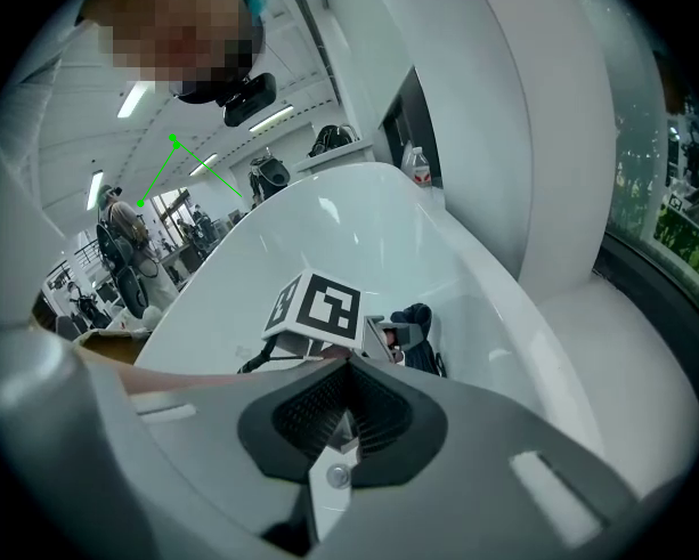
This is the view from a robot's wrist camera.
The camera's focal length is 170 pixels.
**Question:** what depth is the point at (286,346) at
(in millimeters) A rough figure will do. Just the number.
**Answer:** 159

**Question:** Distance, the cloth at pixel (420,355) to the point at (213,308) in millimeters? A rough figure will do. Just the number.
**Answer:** 528

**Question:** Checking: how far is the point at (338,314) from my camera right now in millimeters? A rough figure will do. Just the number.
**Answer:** 147

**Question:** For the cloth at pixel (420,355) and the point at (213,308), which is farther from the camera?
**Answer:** point at (213,308)

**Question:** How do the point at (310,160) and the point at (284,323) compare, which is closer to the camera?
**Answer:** point at (284,323)

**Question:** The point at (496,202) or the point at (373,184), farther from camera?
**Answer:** point at (373,184)

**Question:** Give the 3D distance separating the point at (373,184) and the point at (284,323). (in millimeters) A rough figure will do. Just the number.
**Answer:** 631

